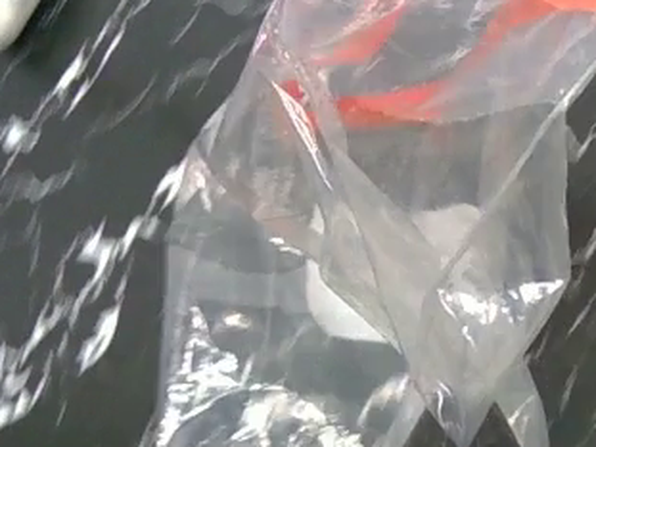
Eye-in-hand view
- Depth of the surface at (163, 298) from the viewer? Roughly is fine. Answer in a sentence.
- The camera sees the surface at (163, 298) at a depth of 0.35 m.
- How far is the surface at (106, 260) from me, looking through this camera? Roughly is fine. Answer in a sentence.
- The surface at (106, 260) is at a depth of 0.38 m.
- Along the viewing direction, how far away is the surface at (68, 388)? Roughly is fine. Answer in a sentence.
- The camera is separated from the surface at (68, 388) by 0.37 m.
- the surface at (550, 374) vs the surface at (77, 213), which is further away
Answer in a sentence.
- Of the surface at (550, 374) and the surface at (77, 213), the camera is farther from the surface at (77, 213).
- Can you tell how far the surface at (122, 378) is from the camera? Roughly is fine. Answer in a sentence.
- The z-distance from the camera to the surface at (122, 378) is 0.36 m.
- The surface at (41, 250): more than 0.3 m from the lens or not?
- yes
